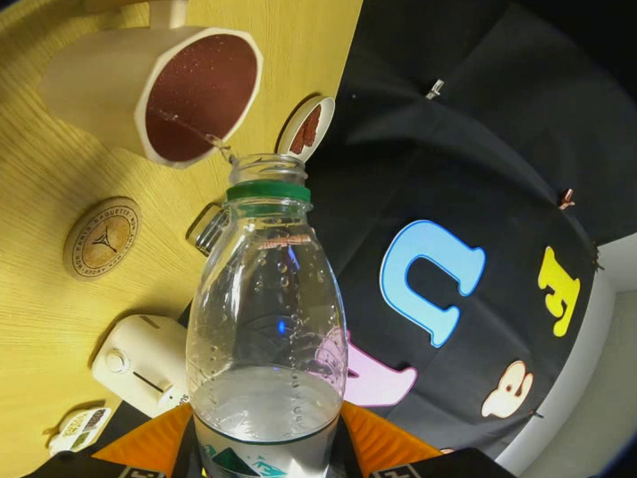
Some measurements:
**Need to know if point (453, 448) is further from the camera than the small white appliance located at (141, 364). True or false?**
true

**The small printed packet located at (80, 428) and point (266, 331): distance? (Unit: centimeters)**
51.5cm

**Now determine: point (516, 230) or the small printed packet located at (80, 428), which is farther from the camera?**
point (516, 230)

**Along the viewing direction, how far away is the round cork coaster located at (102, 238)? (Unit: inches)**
9.3in

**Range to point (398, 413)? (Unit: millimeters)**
658mm

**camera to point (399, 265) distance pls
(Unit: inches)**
30.1in

